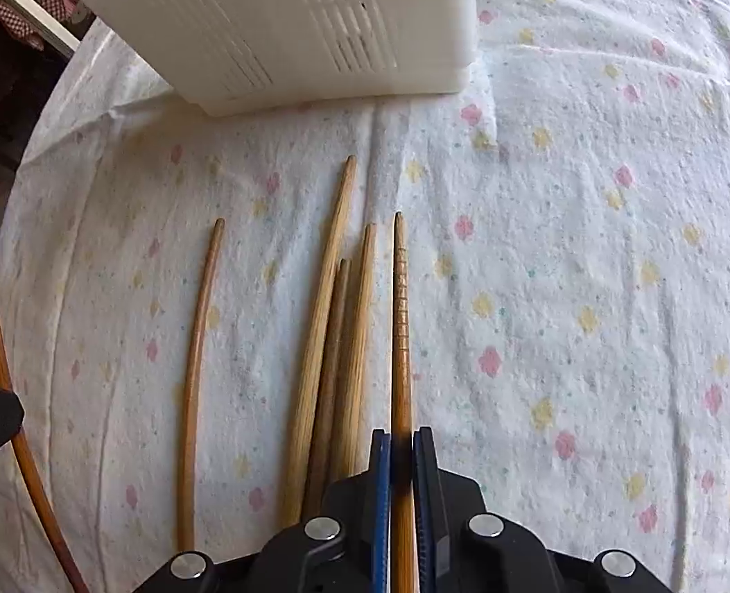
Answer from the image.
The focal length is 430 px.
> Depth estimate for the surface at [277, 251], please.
17 centimetres.
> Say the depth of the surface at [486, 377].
14 centimetres.
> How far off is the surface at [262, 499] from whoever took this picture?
15 centimetres.
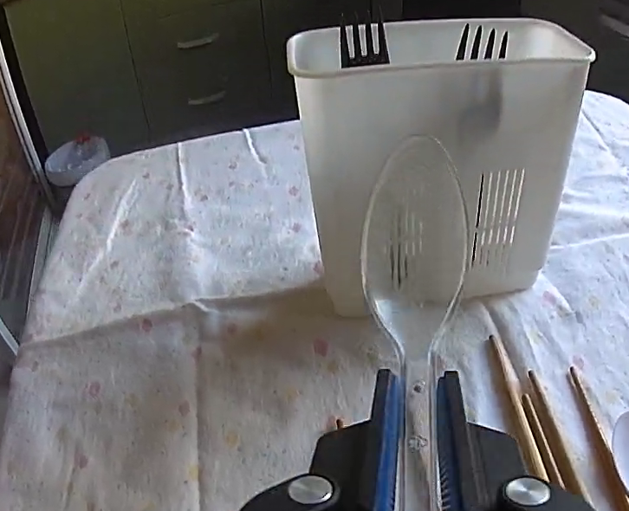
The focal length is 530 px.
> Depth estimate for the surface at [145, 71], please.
175 centimetres.
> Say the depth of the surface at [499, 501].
7 centimetres.
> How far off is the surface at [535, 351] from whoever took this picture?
28 centimetres.
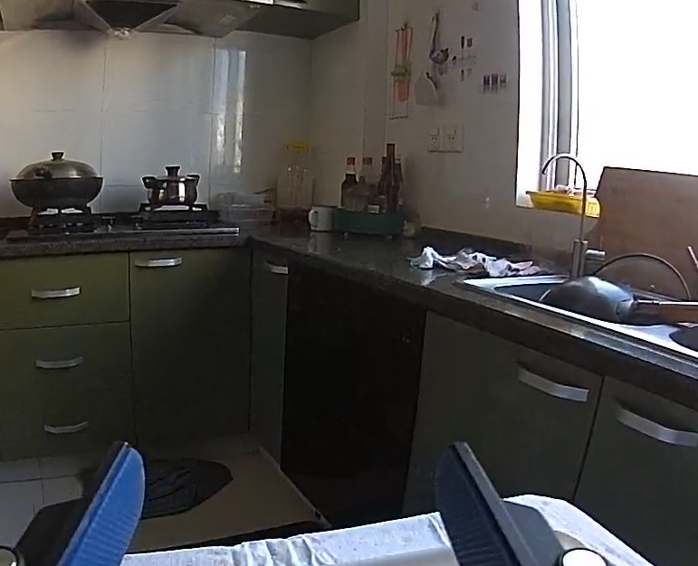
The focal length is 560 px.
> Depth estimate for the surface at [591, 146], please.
144 centimetres.
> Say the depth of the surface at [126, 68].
199 centimetres.
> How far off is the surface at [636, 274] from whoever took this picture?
110 centimetres.
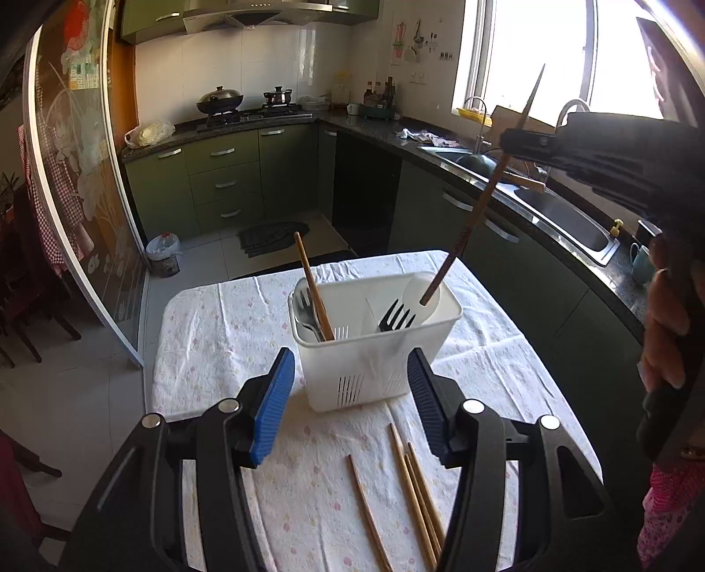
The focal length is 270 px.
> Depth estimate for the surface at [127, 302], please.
103 centimetres.
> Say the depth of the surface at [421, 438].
29 centimetres.
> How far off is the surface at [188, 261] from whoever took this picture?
160 centimetres.
